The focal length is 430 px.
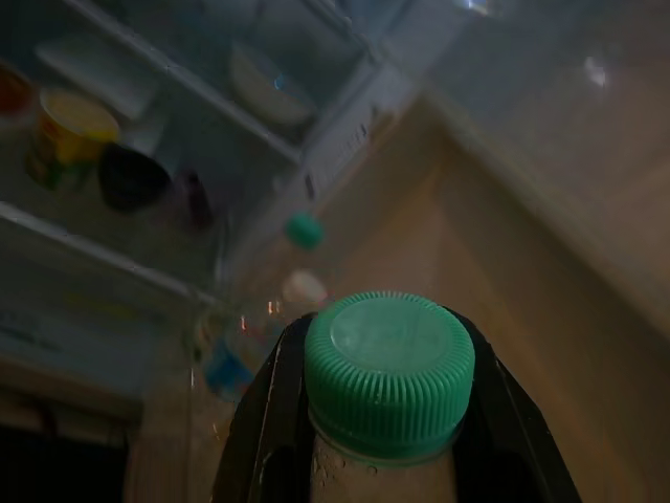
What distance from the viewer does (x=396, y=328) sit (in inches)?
2.98

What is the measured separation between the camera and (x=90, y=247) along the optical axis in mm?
505

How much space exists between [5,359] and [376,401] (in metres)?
0.553

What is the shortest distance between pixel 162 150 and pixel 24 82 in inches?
7.48

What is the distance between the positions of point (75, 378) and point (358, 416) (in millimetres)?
549

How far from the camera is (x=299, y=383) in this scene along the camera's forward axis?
2.85 inches

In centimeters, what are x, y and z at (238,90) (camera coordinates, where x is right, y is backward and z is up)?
(-14.1, -60.1, 22.2)

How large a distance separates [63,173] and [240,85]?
256mm

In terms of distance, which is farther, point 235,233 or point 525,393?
point 235,233

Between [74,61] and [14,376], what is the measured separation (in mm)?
416

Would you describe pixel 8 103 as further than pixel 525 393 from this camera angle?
Yes

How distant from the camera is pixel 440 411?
0.210 feet

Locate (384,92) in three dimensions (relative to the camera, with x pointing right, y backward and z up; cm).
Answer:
(5.8, -52.0, 18.9)

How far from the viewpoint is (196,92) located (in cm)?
53.6

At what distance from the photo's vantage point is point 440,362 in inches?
2.66

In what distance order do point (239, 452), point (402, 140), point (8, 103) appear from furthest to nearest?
point (8, 103), point (402, 140), point (239, 452)

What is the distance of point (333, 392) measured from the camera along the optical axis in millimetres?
66

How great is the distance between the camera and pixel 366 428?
0.065 meters

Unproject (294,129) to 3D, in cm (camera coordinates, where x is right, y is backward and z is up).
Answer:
(-6.4, -63.2, 17.5)

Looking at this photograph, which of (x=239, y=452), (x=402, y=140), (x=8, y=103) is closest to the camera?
(x=239, y=452)

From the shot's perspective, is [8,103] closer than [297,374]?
No

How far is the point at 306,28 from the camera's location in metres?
0.615

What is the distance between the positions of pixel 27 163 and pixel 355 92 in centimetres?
42.5
